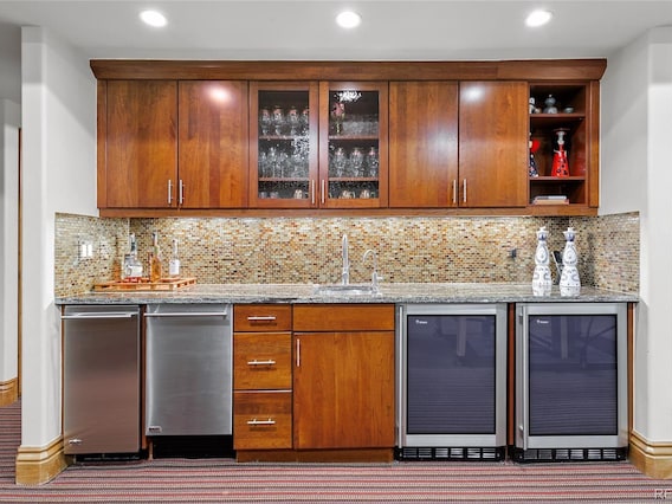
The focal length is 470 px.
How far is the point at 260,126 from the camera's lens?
3.07 metres

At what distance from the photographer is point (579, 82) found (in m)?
2.97

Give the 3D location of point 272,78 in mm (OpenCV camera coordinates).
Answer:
(-404, -1111, 3011)

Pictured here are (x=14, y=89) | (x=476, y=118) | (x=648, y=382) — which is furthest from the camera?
(x=14, y=89)

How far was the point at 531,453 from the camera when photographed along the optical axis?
8.61ft

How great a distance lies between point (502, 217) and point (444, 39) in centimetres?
126

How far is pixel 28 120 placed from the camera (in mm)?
2573

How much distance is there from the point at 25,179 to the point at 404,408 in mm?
2415

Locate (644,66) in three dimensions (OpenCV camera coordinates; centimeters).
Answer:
(171, -103, 253)

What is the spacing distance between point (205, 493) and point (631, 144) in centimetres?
301

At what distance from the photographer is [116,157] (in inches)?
120

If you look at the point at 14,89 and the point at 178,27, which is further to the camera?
the point at 14,89

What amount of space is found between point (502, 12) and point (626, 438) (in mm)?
2440

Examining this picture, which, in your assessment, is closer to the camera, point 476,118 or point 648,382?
point 648,382

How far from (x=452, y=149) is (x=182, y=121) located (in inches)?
68.6

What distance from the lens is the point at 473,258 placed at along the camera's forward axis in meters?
3.35

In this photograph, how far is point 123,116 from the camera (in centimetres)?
304

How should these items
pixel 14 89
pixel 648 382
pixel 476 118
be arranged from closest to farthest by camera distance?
pixel 648 382 → pixel 476 118 → pixel 14 89

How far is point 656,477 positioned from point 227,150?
3.11 meters

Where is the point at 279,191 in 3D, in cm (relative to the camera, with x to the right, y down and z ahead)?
(-37, -40, 308)

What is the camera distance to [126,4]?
7.70 feet

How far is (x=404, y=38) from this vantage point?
2.66m

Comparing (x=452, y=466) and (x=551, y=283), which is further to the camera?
(x=551, y=283)
